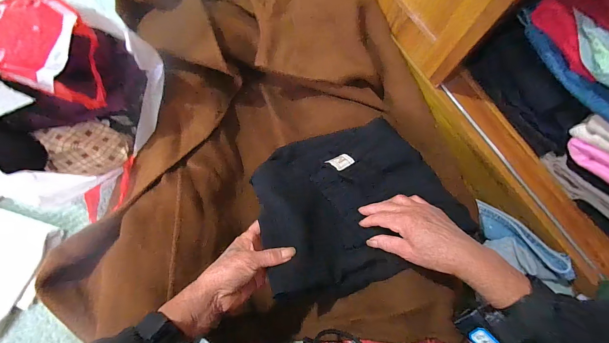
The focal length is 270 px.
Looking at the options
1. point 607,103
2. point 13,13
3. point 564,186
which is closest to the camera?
point 13,13

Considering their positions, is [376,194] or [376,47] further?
[376,47]

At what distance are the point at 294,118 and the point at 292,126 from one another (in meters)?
0.02

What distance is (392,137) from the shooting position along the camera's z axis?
0.46 meters

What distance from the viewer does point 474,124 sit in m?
0.50

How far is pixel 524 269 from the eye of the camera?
447mm

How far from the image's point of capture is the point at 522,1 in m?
0.40

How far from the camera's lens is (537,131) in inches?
18.72

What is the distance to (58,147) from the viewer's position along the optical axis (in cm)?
41.8

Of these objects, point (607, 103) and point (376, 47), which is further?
point (376, 47)

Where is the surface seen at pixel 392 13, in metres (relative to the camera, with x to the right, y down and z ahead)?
(0.171, -0.309, 0.527)

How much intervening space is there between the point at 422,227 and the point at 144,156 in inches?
17.63

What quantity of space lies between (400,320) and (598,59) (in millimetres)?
419

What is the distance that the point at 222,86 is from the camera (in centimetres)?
51.7

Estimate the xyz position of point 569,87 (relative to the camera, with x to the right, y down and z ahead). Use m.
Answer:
(0.385, -0.122, 0.391)

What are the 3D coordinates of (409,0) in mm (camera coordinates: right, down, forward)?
(189, -307, 485)

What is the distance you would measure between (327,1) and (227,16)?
190 mm

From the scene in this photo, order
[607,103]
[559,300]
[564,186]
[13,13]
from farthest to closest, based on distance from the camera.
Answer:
[564,186]
[607,103]
[13,13]
[559,300]

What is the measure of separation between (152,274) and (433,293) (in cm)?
36.7

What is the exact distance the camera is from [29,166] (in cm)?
40.6

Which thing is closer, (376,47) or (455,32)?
(455,32)

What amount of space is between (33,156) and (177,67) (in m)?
0.25

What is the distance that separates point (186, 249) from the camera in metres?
0.38
